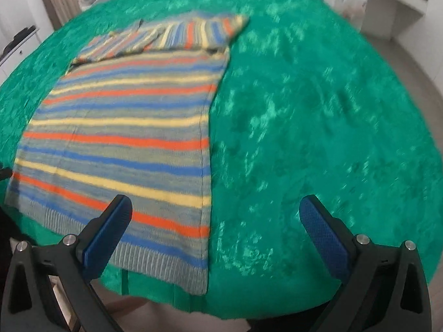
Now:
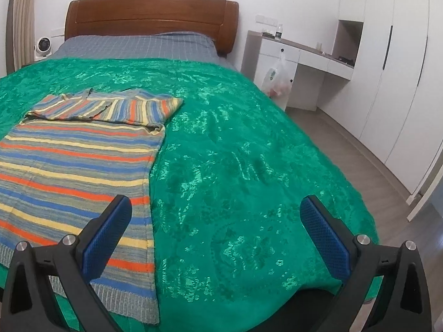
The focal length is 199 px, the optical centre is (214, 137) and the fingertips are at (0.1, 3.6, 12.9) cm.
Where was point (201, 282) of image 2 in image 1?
[261, 253]
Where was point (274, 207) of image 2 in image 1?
[360, 159]
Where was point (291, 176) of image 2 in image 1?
[381, 120]
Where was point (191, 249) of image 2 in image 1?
[256, 210]
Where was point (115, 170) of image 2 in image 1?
[169, 106]
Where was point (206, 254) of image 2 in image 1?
[274, 218]
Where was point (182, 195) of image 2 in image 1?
[250, 135]
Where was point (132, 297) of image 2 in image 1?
[180, 264]
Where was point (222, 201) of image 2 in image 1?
[300, 144]
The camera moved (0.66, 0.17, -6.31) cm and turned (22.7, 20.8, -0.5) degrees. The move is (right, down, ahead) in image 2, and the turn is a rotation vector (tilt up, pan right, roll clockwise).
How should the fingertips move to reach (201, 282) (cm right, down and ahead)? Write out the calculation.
In image 1: (261, 253)
Lens distortion: too large to triangulate
Depth: about 16.4 cm
Right of the camera: about -1.3 cm
Down from the camera: about 14.7 cm
Offset = (right, down, depth) - fingertips = (-1.3, 14.7, 16.4) - (0.1, 3.6, 12.9) = (-1.4, 11.1, 3.5) cm
Between the fingers? no
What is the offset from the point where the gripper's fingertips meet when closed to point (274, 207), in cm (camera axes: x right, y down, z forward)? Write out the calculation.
In image 1: (360, 159)
Lens distortion: too large to triangulate
Depth: about 26.1 cm
Right of the camera: about 8.5 cm
Down from the camera: about 9.8 cm
Offset = (right, down, depth) - fingertips = (8.5, 9.8, 26.1) - (0.1, 3.6, 12.9) = (8.4, 6.2, 13.2) cm
Between the fingers? no
